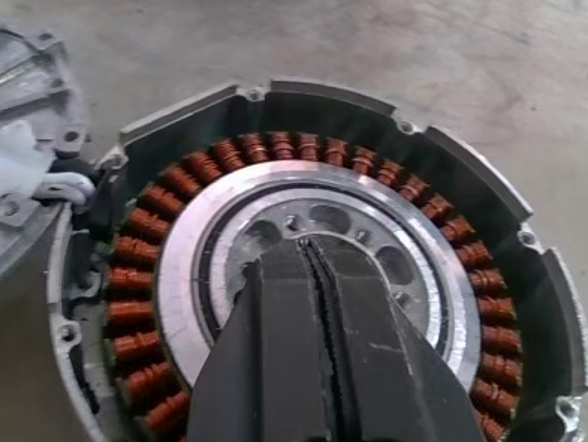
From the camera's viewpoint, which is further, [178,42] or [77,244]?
[178,42]

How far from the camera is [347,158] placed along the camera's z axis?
12.8 cm

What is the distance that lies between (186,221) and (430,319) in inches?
1.87

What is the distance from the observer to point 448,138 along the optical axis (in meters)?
0.126

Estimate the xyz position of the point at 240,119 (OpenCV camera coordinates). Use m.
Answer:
(-0.012, -0.021, 0.125)

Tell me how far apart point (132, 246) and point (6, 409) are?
3.6 centimetres

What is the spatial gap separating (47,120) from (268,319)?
2.43 inches

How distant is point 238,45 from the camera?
0.166 m

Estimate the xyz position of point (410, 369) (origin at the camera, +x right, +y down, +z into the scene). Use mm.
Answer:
(12, 16, 65)

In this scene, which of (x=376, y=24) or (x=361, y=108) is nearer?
(x=361, y=108)

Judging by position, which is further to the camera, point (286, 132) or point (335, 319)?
point (286, 132)

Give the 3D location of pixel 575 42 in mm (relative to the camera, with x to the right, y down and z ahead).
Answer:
(97, -62, 211)

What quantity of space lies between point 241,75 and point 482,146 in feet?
0.228

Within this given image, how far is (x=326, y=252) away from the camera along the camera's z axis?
0.302ft

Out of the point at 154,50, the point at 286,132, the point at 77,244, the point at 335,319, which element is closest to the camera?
the point at 335,319

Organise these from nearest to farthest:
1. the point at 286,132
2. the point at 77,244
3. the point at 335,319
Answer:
the point at 335,319
the point at 77,244
the point at 286,132

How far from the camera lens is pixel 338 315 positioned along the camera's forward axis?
72mm

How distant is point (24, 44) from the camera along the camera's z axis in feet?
0.391

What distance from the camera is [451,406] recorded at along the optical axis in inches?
2.54

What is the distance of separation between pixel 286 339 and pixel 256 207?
0.046m

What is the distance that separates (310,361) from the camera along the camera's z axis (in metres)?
0.065

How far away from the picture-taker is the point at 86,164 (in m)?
0.098
